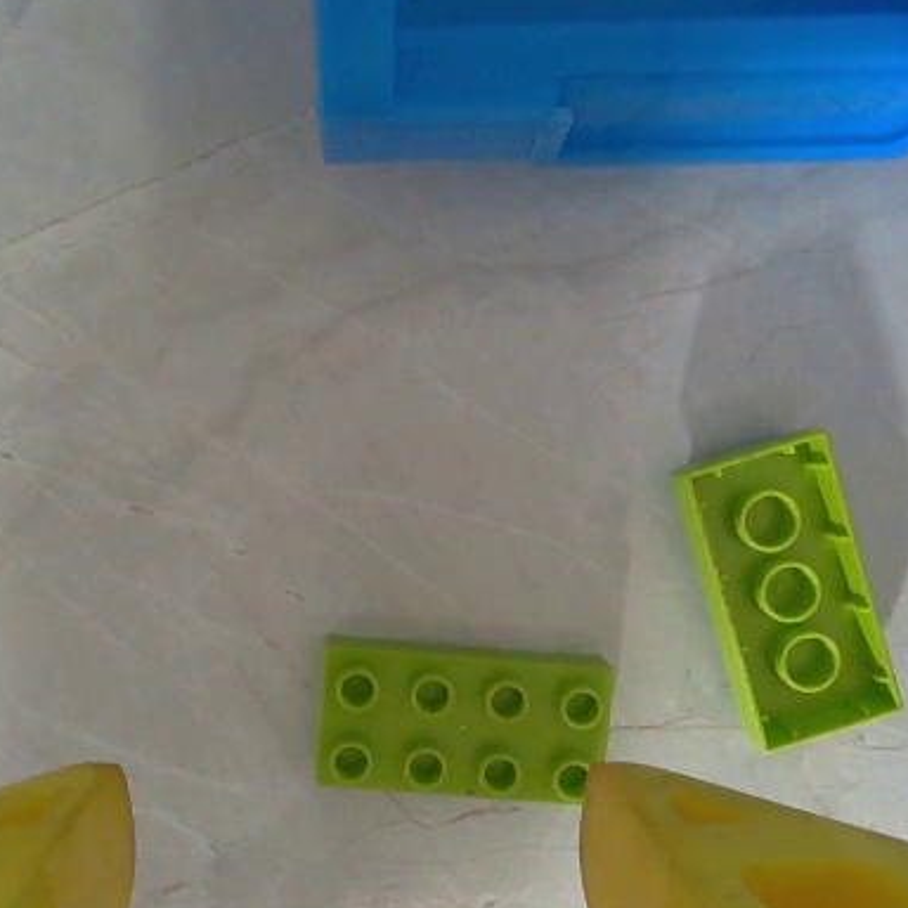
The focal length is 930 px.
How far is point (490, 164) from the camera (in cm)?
20.3
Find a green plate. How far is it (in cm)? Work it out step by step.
Pixel: (464, 717)
Endpoints: (321, 710), (609, 733)
Span in the image = sqrt((609 - 321)**2 + (733 - 710)**2) = 289 px
True span ~ 6.2 cm
Depth = focal length * true span / span in the image = 930 * 6.2 / 289 = 20.0 cm
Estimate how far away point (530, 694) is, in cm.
20.0
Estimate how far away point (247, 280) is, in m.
0.205
